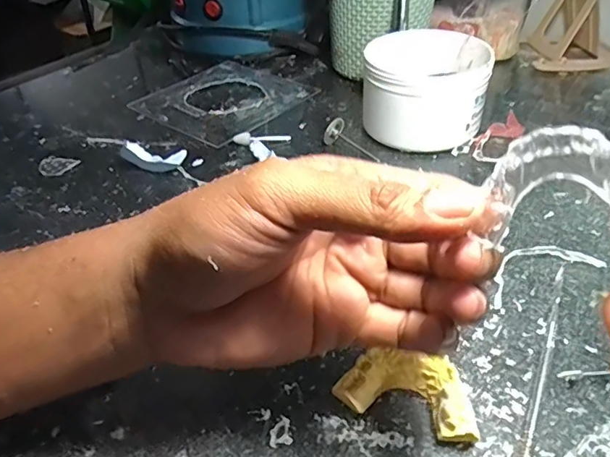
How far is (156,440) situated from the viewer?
22.8 centimetres

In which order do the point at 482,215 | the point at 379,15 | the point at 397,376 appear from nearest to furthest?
the point at 482,215 < the point at 397,376 < the point at 379,15

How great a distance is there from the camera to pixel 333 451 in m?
0.223

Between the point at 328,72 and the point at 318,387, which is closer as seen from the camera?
the point at 318,387

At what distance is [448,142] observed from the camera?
398 mm

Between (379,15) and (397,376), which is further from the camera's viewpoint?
(379,15)

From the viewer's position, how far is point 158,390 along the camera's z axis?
0.249m

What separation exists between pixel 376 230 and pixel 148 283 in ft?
0.268

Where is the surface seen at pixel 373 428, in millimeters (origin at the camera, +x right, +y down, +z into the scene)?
(29, 86, 228)

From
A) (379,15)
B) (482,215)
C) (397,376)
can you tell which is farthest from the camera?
(379,15)

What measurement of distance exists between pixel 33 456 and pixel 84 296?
9.0 centimetres

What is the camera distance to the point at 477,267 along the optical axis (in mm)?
165

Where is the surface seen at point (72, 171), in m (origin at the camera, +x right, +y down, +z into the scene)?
(-0.179, -0.044, 0.399)

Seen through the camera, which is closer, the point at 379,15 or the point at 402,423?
the point at 402,423

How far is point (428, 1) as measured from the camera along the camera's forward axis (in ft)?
1.511

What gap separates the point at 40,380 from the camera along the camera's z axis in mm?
197

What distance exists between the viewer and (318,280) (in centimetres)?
21.3

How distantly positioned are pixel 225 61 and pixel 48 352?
415 millimetres

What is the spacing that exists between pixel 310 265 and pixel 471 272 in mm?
68

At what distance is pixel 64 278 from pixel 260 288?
0.072 metres

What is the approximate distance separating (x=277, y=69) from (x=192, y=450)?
407 millimetres

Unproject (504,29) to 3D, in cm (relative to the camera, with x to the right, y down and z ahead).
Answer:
(18.9, -18.9, 51.0)

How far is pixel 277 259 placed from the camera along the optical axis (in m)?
0.182
